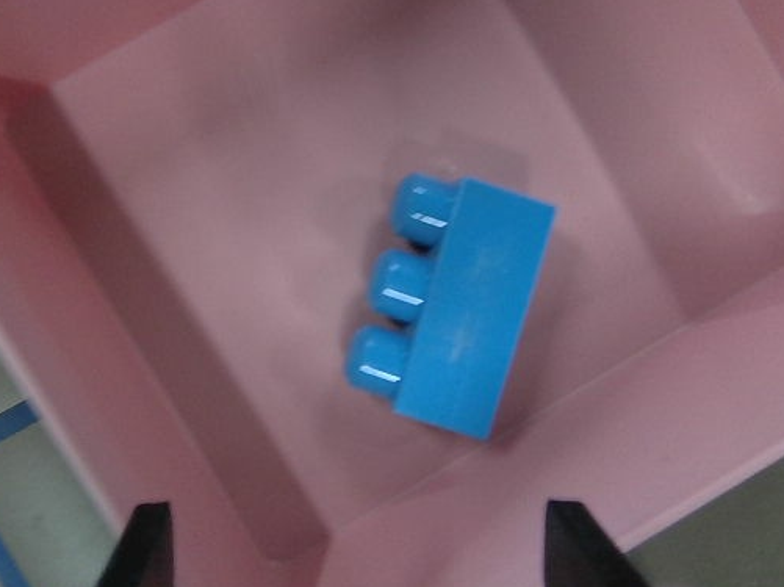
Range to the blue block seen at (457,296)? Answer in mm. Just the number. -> 274
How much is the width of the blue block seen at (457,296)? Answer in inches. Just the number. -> 2.3
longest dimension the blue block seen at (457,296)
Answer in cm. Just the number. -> 9.2
